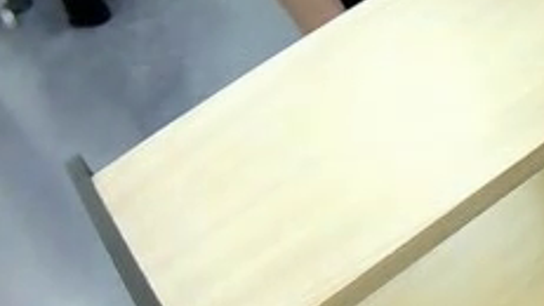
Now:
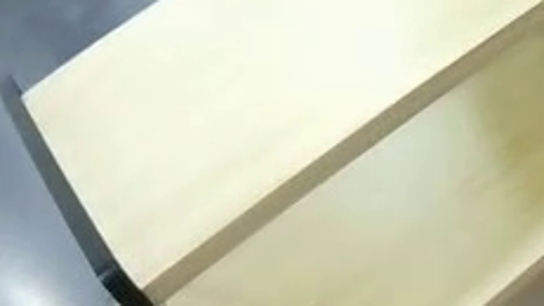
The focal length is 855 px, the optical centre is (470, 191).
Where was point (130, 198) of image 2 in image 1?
[205, 287]
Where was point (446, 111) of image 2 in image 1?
[516, 194]
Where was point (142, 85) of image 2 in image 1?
[215, 171]
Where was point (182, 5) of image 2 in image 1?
[254, 89]
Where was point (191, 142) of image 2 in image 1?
[266, 231]
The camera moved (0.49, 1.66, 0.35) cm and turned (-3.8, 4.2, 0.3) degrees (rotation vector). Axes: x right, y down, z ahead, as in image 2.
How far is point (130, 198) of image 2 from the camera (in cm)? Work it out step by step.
Same point in image 1: (205, 287)
Lens distortion: too large to triangulate
Estimated depth ≈ 37.0 cm
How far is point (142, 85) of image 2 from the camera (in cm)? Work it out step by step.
Same point in image 1: (215, 171)
Lens distortion: too large to triangulate
Estimated depth ≈ 42.3 cm
